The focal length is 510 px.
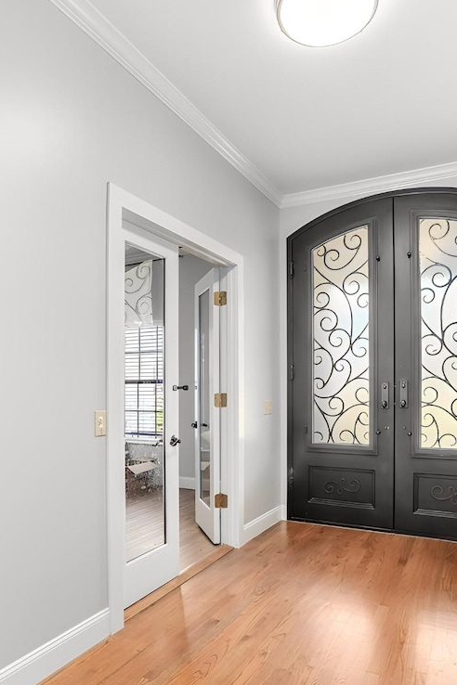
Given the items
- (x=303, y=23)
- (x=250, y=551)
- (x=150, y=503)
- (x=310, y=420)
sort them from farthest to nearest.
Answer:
(x=310, y=420) > (x=250, y=551) > (x=150, y=503) > (x=303, y=23)

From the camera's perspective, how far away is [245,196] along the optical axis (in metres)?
4.03

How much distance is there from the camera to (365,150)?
12.3ft

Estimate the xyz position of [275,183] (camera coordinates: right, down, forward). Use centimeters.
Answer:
(40, -133, 436)

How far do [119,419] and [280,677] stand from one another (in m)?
1.33

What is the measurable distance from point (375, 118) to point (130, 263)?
5.96ft

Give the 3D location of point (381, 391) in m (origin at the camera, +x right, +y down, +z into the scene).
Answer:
(1.23, 0.40, 4.05)

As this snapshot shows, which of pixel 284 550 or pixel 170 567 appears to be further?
pixel 284 550

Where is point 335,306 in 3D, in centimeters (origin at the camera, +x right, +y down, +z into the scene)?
(91, -30, 434)

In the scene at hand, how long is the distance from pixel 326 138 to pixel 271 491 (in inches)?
110

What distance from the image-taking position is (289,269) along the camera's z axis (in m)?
4.60

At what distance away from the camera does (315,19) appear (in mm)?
2315

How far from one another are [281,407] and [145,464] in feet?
6.13

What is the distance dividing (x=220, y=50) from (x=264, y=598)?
2901mm

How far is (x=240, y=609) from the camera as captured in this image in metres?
2.61

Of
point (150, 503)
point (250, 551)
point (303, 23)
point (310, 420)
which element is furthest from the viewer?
point (310, 420)

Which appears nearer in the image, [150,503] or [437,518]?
[150,503]

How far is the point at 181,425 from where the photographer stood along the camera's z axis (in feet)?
20.3

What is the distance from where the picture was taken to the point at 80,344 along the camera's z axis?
2.28 meters

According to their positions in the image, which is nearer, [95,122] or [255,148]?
[95,122]

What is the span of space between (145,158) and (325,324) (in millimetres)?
2184

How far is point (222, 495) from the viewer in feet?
12.3

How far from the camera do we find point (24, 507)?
1965 mm
